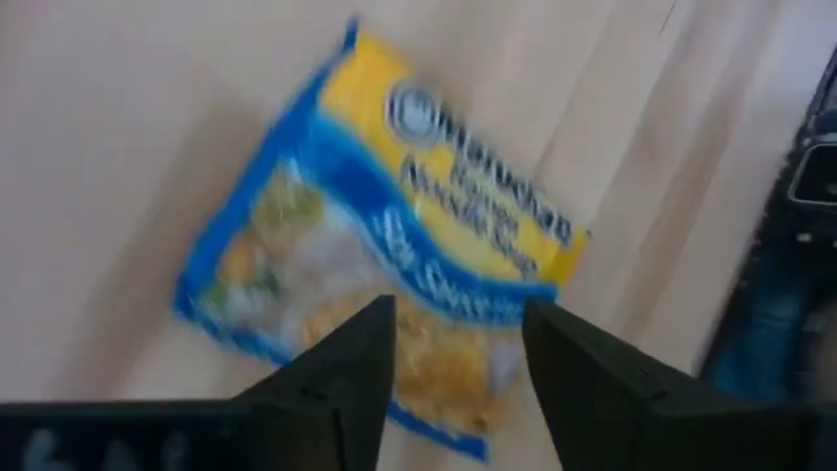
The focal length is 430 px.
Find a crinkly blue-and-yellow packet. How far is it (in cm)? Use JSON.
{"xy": [379, 207], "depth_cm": 13.4}
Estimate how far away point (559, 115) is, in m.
0.197
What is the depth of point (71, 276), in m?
0.126
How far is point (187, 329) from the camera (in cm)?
14.2
